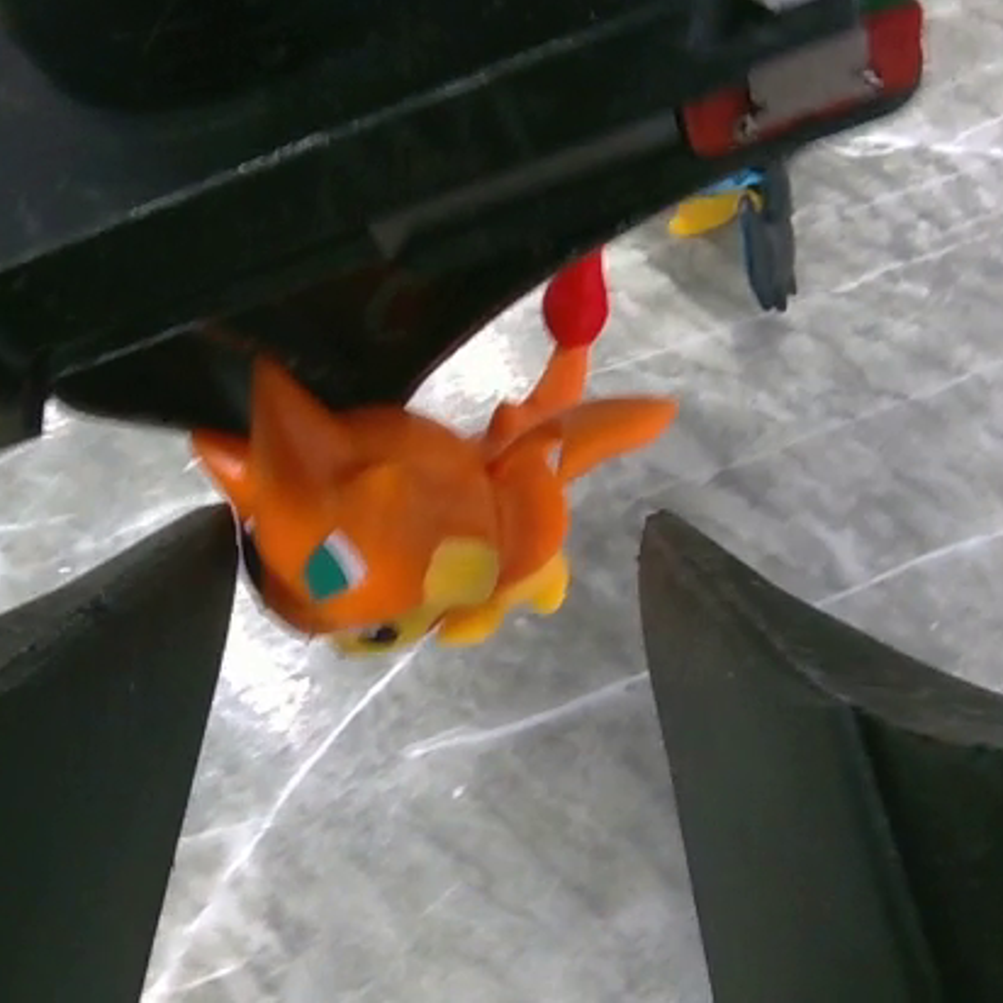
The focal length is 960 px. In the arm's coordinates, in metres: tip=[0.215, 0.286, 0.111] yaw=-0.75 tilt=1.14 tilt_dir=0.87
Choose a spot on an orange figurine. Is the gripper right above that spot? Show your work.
Orange figurine: at (400, 527)
Going straight down, the gripper lands at: (430, 532)
Gap right in the picture ~ -0.002 m
Gap up in the picture ~ -0.002 m
Picture right, in the arm's axes = (cos(yaw), sin(yaw)) = (cos(-0.75), sin(-0.75)) = (0.732, -0.682)
Picture up, in the arm's axes = (-sin(yaw), cos(yaw)) = (0.682, 0.732)
Move = gap right * picture right + gap up * picture up = -0.002 * (0.732, -0.682) + (-0.002) * (0.682, 0.732) = (-0.003, 0.000) m
New position = tip + move = (0.215, 0.286) + (-0.003, 0.000) = (0.212, 0.286) m
Distance to move = sqrt((-0.003)**2 + 0.000**2) = 0.003 m
Lined up (within 0.02 m)? 0.003 < 0.02, so yes
